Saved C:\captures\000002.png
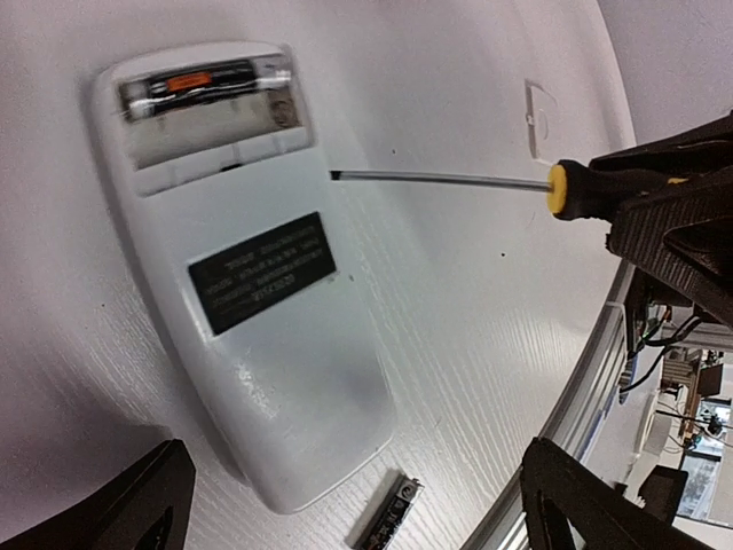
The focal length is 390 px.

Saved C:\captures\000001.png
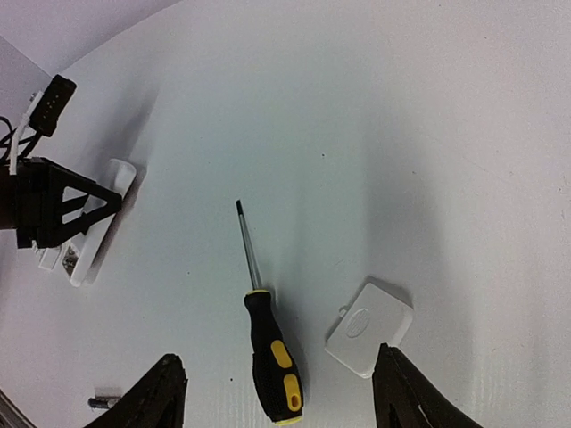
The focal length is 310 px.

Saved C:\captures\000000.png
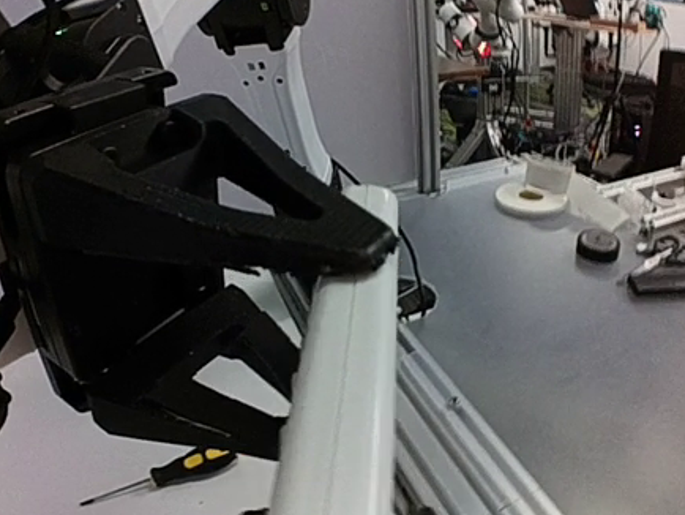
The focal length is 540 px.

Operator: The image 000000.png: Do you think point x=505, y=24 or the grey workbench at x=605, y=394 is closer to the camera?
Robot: the grey workbench at x=605, y=394
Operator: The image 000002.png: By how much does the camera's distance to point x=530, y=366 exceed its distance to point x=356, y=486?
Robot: approx. 9 cm
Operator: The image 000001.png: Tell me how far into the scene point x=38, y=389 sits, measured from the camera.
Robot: approx. 25 cm
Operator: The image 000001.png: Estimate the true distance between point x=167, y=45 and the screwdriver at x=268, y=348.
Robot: approx. 43 cm
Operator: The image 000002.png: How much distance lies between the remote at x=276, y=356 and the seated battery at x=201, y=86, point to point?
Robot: approx. 7 cm
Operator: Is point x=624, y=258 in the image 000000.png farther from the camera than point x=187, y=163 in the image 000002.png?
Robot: yes
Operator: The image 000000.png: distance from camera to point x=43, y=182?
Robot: approx. 11 cm
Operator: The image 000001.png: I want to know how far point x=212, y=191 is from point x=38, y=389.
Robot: approx. 34 cm
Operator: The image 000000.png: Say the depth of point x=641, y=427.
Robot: approx. 43 cm
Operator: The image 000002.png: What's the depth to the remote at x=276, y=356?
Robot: approx. 10 cm
